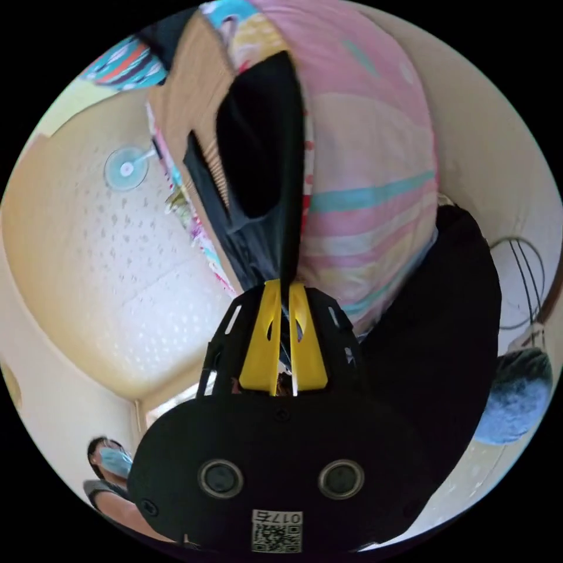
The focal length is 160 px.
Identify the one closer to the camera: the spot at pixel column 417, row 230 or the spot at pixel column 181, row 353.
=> The spot at pixel column 417, row 230
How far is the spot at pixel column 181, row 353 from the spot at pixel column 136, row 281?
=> 1.00 m
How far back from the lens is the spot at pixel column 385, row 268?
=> 0.18 m
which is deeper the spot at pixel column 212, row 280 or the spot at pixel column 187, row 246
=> The spot at pixel column 212, row 280
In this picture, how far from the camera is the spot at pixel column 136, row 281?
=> 1.13 m
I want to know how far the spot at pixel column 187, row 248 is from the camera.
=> 1.31 m
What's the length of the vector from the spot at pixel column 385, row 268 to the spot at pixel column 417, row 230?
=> 0.10 m
